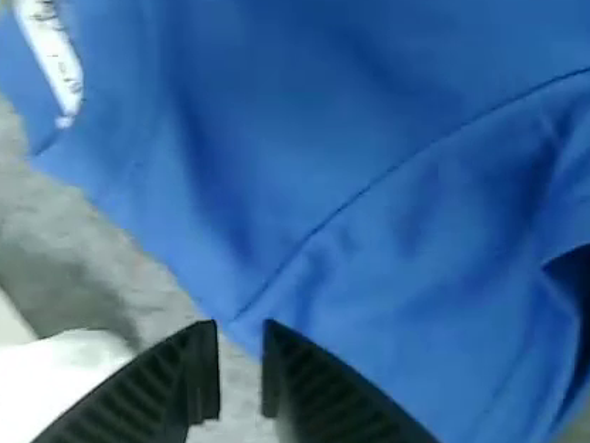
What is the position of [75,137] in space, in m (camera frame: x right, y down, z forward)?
(-0.071, -0.027, 0.204)

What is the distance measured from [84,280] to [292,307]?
0.07 meters

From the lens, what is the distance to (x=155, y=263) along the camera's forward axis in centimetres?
21.1

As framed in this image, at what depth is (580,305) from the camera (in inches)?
7.42

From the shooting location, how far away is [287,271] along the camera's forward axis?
0.20 m

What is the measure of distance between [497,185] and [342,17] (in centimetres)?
6.6

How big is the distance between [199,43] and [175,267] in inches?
2.80

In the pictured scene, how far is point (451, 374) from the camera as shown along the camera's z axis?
0.653ft

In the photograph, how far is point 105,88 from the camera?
0.659ft

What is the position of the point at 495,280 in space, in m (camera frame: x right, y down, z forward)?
(0.059, 0.017, 0.193)

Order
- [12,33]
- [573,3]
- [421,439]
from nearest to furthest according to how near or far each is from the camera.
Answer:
[421,439], [573,3], [12,33]

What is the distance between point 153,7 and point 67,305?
0.340ft

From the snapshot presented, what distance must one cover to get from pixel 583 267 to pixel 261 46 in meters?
0.11

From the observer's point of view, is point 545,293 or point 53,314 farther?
point 53,314

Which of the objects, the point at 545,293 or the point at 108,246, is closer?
the point at 545,293

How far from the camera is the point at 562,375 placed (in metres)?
0.19

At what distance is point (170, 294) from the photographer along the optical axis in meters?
0.21

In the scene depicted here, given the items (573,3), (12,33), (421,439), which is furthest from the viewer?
(12,33)

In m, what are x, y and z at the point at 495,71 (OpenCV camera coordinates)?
(0.057, -0.042, 0.187)

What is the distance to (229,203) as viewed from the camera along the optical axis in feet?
0.66

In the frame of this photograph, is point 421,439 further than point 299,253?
No

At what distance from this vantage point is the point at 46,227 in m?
0.21

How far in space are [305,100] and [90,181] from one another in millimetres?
75
